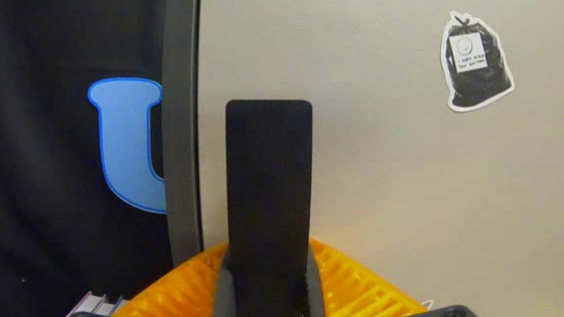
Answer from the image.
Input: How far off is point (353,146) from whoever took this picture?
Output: 0.162 m
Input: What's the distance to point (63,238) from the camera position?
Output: 0.589 m
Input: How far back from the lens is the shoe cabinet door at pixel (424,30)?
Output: 0.149 m
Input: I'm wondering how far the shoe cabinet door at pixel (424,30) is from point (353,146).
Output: 0.080 m
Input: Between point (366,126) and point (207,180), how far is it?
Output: 0.084 m
